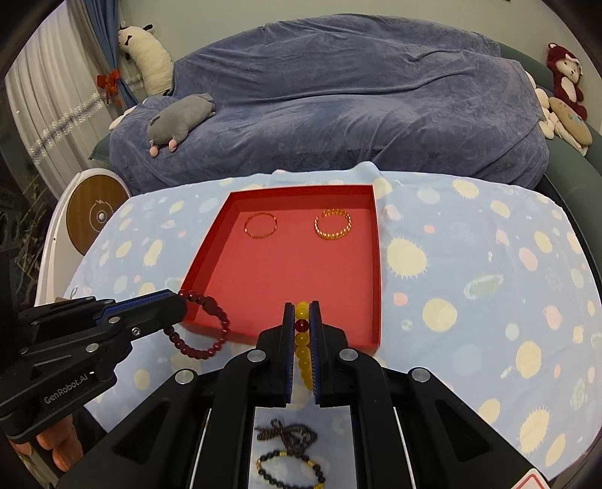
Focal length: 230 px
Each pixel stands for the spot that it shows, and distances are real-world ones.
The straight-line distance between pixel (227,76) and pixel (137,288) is 1312 millimeters.
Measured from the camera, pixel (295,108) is 868 millimeters away.
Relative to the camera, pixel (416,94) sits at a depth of 831 millimeters.
